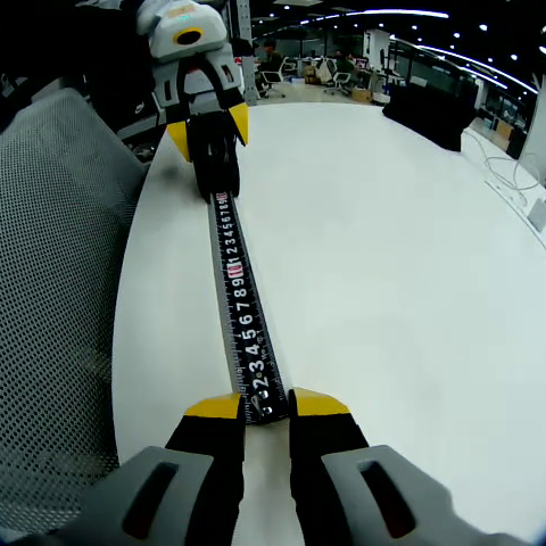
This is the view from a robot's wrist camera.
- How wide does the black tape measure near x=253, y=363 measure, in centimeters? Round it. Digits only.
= 3
